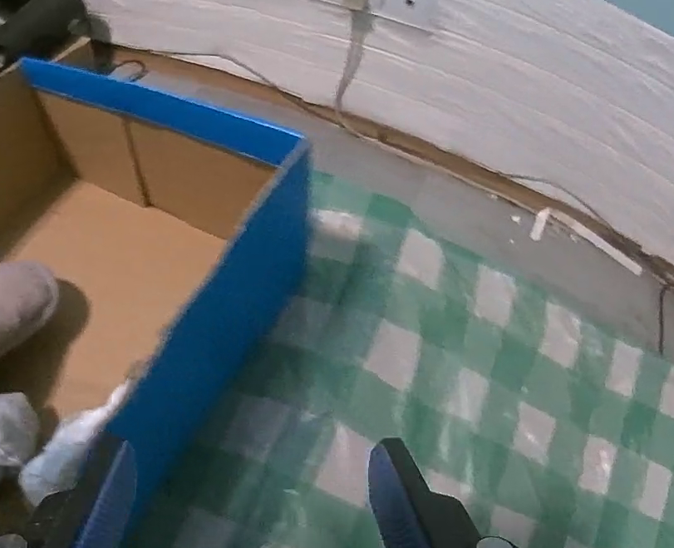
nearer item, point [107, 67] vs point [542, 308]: point [542, 308]
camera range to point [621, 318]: 31 inches
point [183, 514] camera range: 9 inches
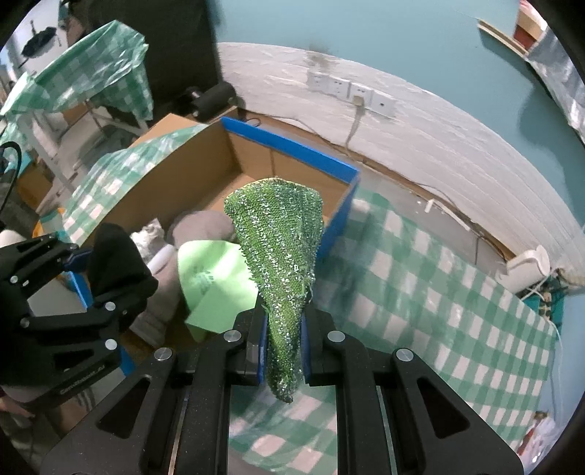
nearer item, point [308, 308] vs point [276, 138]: point [308, 308]
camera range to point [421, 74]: 18 inches
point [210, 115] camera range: 35 inches
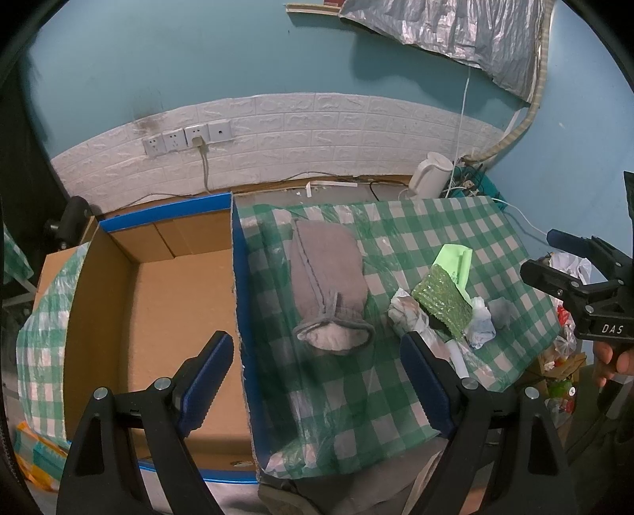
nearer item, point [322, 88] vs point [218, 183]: point [322, 88]
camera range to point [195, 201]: 11 inches
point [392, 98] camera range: 28 inches
